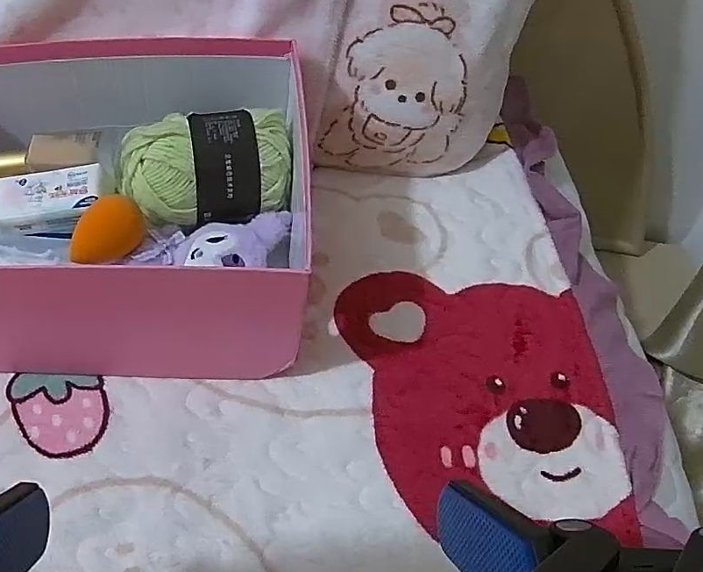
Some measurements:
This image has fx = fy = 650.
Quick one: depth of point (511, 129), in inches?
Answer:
About 22.6 in
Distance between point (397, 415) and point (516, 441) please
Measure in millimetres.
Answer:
About 77 mm
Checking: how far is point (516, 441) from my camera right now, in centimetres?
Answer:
About 38.8 cm
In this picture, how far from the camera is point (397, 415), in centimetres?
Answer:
About 38.9 cm
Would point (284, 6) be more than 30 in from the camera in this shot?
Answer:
No
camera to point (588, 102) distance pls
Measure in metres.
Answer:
About 0.674 m
